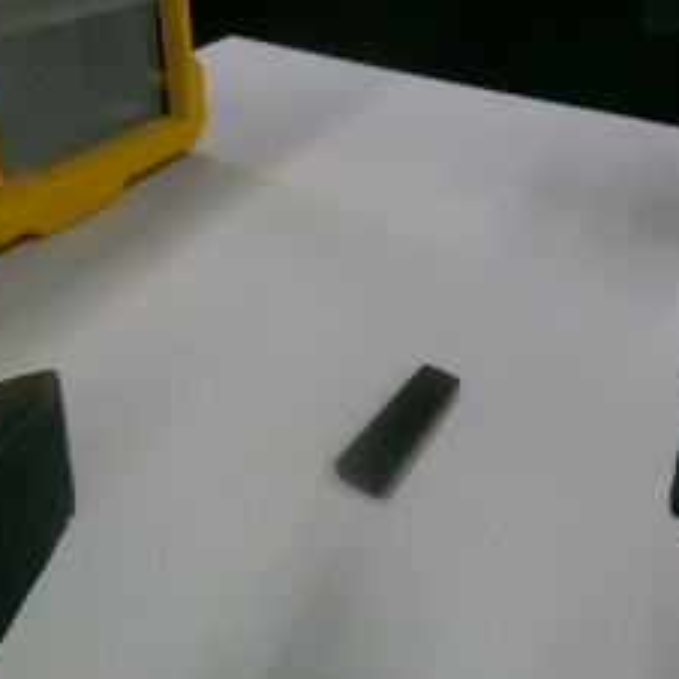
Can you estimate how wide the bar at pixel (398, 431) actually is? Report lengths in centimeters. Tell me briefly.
The true width of the bar at pixel (398, 431) is 1.6 centimeters.
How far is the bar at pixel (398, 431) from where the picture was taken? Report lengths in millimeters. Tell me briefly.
In camera coordinates, the bar at pixel (398, 431) has a depth of 219 millimeters.
